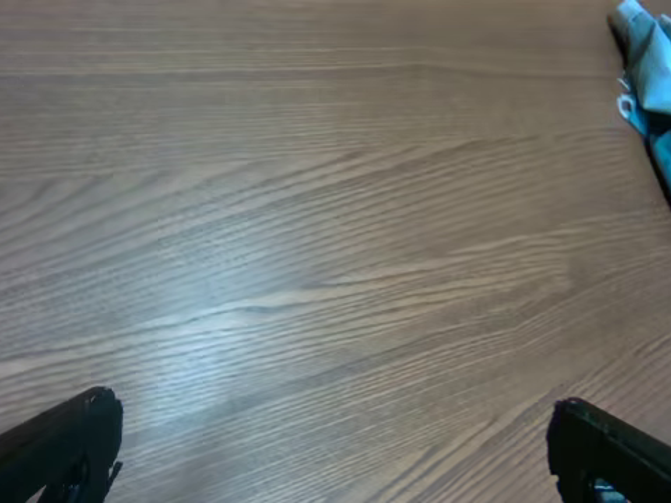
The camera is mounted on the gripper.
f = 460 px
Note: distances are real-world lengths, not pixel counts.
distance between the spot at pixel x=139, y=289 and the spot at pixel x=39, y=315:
65 millimetres
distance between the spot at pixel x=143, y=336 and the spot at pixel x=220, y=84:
233 millimetres
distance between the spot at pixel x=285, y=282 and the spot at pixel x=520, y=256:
274 millimetres
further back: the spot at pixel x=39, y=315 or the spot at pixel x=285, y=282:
the spot at pixel x=285, y=282
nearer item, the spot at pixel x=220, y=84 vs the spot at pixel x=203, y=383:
the spot at pixel x=203, y=383
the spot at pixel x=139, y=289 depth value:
340 millimetres
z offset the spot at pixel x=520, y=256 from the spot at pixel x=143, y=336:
170 millimetres
